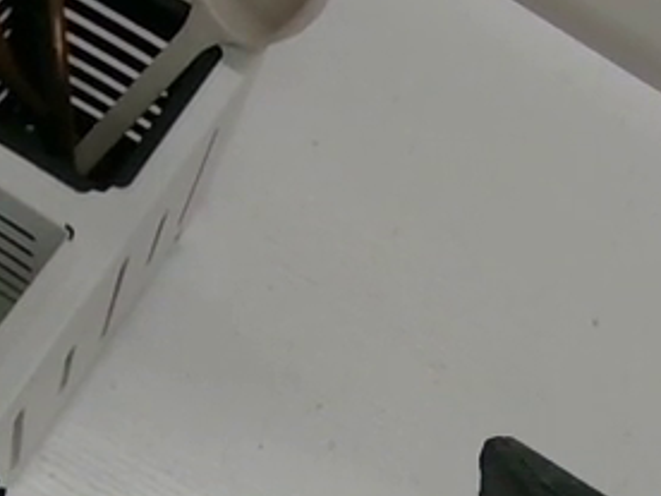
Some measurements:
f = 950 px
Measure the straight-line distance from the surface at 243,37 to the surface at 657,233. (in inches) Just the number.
12.3
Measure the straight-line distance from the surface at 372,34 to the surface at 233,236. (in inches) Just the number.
6.0
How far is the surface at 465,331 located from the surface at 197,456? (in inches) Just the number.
6.0
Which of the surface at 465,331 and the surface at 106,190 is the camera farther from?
surface at 465,331
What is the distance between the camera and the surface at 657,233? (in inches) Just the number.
21.5
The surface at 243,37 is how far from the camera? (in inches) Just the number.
12.7
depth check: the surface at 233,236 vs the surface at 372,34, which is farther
surface at 372,34
